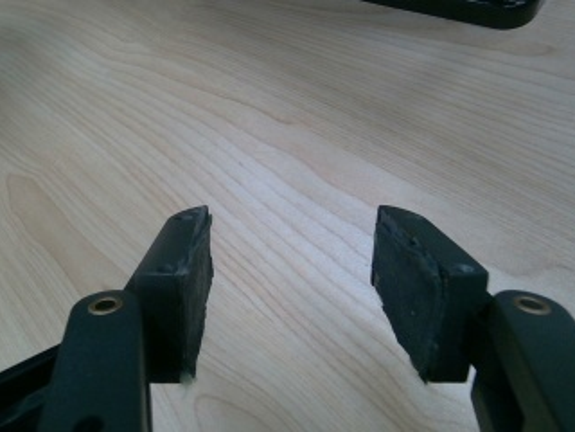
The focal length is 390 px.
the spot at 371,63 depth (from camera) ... 0.216 m
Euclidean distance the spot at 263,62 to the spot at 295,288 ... 0.143 m
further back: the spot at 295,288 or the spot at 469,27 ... The spot at 469,27
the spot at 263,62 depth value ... 0.237 m
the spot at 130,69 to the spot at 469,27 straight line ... 0.214 m
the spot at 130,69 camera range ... 0.268 m
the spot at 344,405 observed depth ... 0.147 m
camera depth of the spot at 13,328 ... 0.197 m
